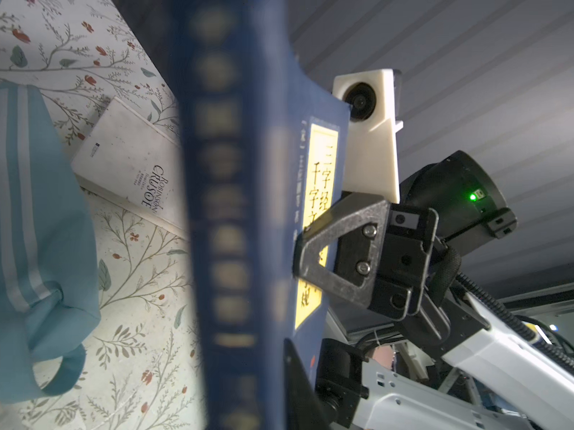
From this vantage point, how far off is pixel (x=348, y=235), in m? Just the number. 0.140
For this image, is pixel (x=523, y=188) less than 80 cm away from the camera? yes
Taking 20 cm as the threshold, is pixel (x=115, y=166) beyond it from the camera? yes
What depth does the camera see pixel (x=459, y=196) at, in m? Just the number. 0.199
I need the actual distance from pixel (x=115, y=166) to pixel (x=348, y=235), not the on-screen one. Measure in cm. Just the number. 32.3
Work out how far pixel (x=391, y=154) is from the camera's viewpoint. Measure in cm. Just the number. 14.5
